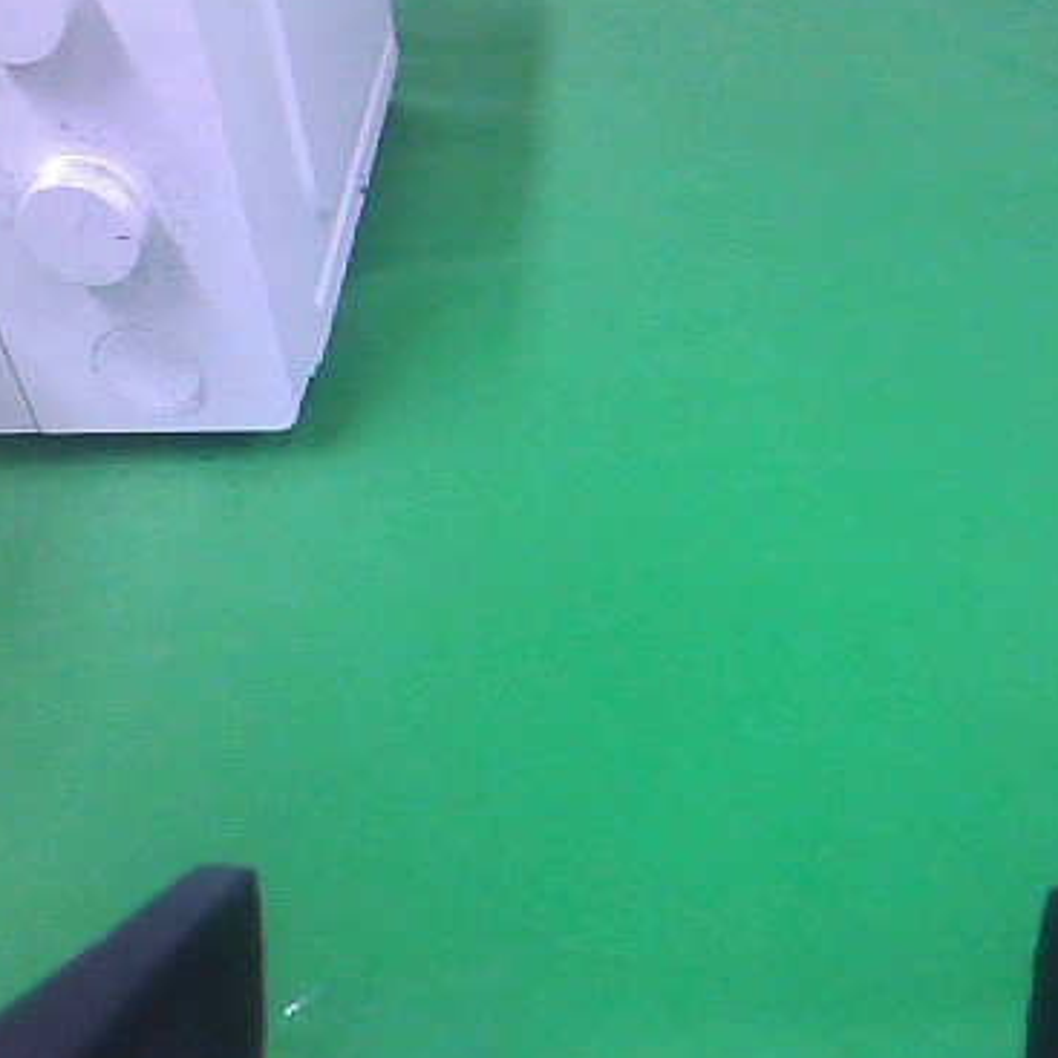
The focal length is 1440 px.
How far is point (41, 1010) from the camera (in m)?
0.088
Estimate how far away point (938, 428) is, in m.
0.547
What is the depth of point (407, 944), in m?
0.402
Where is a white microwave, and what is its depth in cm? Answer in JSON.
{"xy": [56, 194], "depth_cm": 43.2}
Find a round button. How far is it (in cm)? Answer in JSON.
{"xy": [145, 364], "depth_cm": 49.2}
